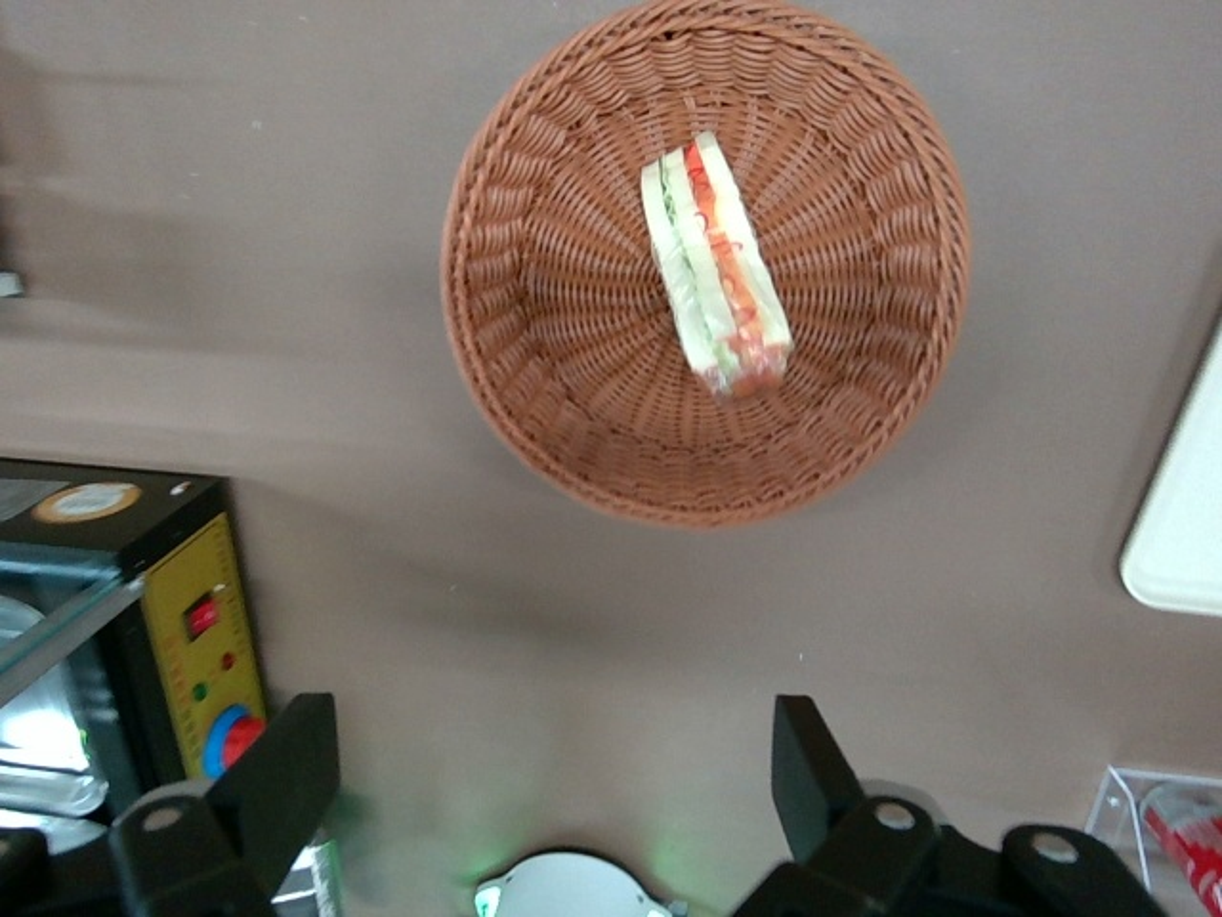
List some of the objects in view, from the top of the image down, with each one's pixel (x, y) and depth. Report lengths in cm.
- wrapped sandwich: [732, 327]; 35.2 cm
- brown wicker basket: [560, 329]; 47.5 cm
- white plastic tray: [1171, 560]; 50.2 cm
- clear acrylic box: [1114, 818]; 59.1 cm

